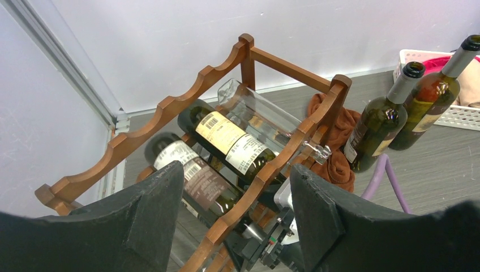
Quick check: fingertips to the labelled dark green bottle at (240, 151), along the approach axis, how far (millimetres)? Digits only.
171

How far do the fingertips need to slide left or right to match up with the labelled dark green bottle at (240, 151) (millimetres)?
4 right

